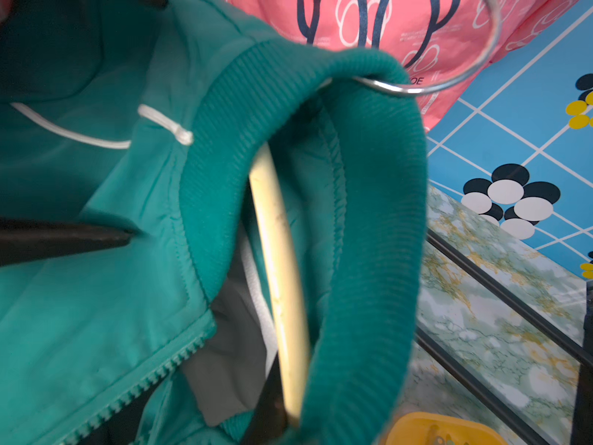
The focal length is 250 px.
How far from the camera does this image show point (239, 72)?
0.07 m

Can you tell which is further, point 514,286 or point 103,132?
point 514,286

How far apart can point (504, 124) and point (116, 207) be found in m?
0.55

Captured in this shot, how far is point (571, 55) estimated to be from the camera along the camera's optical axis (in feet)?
1.07

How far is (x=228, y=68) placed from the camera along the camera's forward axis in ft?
0.25

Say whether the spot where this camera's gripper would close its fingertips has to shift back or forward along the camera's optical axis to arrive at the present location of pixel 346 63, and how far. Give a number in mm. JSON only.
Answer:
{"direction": "back", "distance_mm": 23}

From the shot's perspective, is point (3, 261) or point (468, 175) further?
point (468, 175)

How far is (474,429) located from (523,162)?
528 millimetres

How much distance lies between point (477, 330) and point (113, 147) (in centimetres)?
53.6

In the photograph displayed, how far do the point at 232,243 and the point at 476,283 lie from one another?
20.47 inches

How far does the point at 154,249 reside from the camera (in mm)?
111

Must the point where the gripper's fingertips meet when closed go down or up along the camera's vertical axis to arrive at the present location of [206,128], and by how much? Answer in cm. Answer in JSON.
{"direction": "up", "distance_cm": 7.9}

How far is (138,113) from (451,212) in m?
0.59

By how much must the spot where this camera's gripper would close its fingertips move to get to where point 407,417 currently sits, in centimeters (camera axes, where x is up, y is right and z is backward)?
(-15.8, 12.2, -19.4)

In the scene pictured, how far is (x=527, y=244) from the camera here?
0.53 m

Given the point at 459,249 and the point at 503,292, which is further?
the point at 459,249

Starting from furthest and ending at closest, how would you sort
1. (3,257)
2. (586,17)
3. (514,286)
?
(514,286) > (586,17) > (3,257)

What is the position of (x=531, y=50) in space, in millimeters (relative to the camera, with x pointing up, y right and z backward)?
(225, 329, -345)

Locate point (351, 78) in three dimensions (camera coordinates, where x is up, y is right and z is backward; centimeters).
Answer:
(4.4, 1.8, -8.0)

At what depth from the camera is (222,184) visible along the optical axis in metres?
0.08

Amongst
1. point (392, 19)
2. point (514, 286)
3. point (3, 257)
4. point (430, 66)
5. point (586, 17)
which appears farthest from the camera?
point (514, 286)

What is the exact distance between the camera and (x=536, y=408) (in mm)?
380

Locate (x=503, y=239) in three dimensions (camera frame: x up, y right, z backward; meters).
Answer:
(-0.033, 0.438, -0.531)

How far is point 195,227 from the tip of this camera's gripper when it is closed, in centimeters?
6.6

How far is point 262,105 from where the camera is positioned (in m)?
0.07

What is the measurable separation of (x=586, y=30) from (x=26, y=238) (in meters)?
0.56

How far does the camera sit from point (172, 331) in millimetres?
111
